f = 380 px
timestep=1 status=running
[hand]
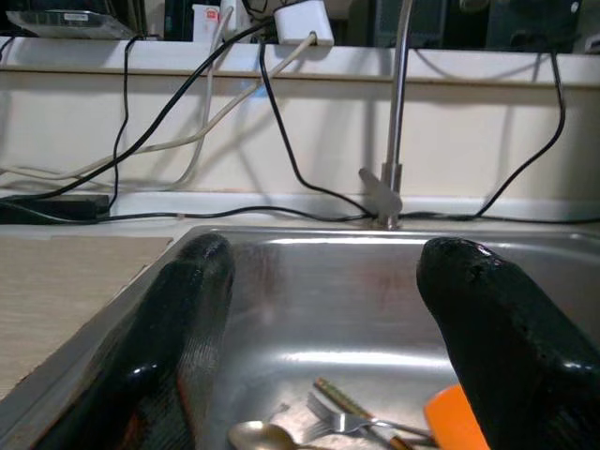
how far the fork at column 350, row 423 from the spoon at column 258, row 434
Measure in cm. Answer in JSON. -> {"value_cm": 9.8}
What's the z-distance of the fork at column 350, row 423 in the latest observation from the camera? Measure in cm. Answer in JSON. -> {"value_cm": 39.0}
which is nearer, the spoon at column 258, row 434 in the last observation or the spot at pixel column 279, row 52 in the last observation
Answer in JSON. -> {"value": "spoon at column 258, row 434 in the last observation"}
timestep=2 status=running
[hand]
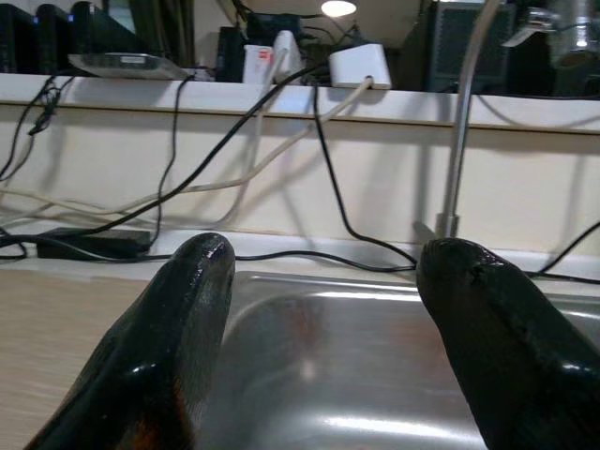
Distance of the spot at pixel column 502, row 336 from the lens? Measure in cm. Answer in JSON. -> {"value_cm": 6.6}
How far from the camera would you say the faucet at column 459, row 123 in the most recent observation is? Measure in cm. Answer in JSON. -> {"value_cm": 43.4}
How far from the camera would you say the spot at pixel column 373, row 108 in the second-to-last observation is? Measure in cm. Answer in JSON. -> {"value_cm": 54.1}
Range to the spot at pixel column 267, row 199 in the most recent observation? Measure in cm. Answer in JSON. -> {"value_cm": 53.4}
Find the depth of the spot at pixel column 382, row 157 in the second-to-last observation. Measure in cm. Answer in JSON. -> {"value_cm": 55.6}
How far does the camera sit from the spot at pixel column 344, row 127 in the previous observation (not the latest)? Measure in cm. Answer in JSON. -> {"value_cm": 54.6}
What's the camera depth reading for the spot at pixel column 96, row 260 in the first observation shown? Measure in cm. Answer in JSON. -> {"value_cm": 36.6}
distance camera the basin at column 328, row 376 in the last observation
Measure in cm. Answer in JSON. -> {"value_cm": 43.3}
